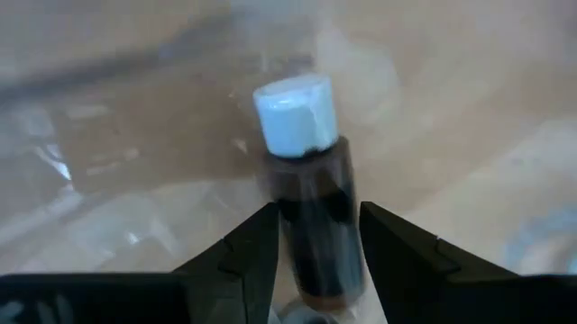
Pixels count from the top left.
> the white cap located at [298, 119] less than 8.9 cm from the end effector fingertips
yes
